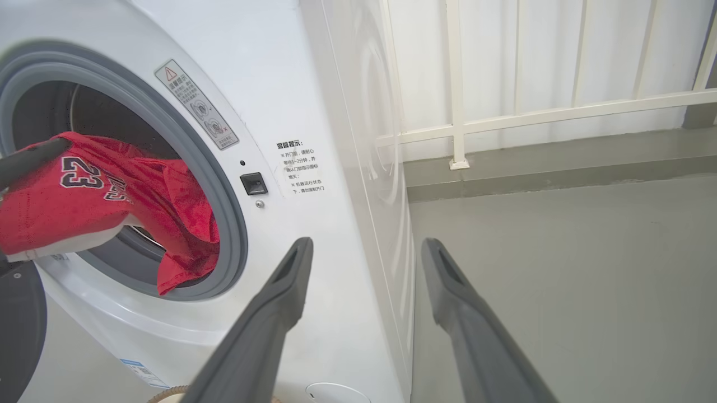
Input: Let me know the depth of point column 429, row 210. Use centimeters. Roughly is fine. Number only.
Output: 97
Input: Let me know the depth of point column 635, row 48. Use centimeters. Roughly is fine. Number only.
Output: 74
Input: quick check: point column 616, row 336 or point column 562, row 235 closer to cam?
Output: point column 616, row 336
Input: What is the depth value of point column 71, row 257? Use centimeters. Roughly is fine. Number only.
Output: 39
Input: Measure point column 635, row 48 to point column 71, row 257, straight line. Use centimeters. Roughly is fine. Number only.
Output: 139
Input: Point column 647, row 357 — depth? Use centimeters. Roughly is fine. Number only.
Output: 43
